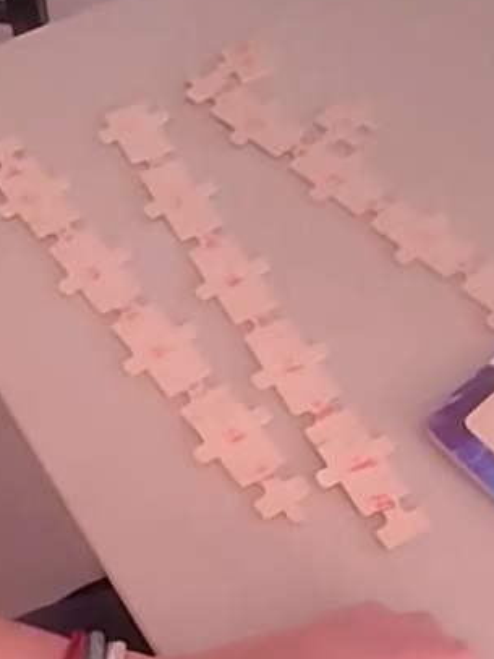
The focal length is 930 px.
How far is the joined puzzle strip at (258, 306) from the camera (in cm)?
43.9
